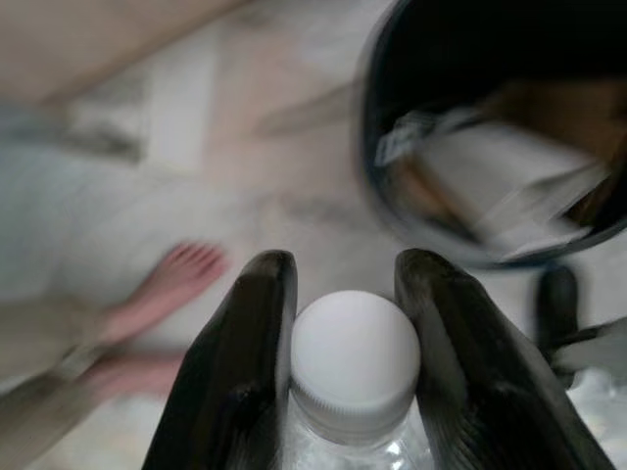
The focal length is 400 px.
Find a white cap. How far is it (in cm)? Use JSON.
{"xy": [356, 350], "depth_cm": 8.0}
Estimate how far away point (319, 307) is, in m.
0.088
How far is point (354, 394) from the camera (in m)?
0.074
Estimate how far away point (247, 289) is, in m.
0.077
